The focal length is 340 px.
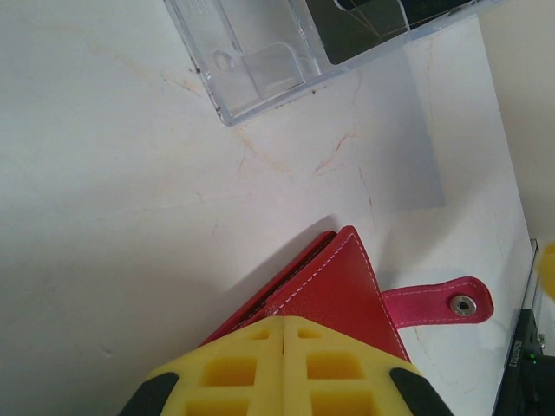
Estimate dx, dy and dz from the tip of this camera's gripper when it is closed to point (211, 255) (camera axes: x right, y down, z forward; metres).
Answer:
(-0.021, -0.021, 0.006)

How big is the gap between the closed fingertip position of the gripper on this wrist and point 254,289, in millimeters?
20

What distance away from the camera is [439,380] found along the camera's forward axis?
0.661 ft

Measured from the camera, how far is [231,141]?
0.11m

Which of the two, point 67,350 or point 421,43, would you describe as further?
point 421,43

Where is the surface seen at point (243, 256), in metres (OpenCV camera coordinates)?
(-0.011, 0.016, 0.108)

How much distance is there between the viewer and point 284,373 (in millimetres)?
62

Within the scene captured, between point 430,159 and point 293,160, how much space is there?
6.10 inches

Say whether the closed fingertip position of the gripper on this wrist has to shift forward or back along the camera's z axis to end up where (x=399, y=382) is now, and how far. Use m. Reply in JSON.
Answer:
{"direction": "back", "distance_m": 0.035}

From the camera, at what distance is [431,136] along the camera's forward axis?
0.25 meters

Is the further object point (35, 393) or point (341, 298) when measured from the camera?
point (341, 298)

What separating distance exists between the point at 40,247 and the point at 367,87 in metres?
0.17

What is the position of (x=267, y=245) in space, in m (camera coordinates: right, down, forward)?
(-0.004, 0.013, 0.116)

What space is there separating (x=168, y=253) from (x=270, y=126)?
6.2cm

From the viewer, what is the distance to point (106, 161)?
0.08m

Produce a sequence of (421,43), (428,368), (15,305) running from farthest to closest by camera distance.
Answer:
(421,43)
(428,368)
(15,305)

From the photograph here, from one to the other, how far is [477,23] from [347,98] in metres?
0.44

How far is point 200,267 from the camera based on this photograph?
9.6 centimetres

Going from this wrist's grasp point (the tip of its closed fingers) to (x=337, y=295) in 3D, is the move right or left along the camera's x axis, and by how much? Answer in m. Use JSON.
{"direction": "right", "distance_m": 0.020}

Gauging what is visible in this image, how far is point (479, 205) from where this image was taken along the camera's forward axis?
0.33 m

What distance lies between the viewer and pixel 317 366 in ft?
0.23

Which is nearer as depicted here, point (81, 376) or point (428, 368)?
point (81, 376)

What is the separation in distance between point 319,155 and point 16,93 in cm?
10.5

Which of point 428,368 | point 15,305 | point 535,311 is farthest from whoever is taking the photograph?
point 535,311

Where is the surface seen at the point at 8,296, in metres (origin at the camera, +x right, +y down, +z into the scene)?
(-0.052, 0.017, 0.064)

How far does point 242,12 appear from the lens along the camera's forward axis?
0.12m
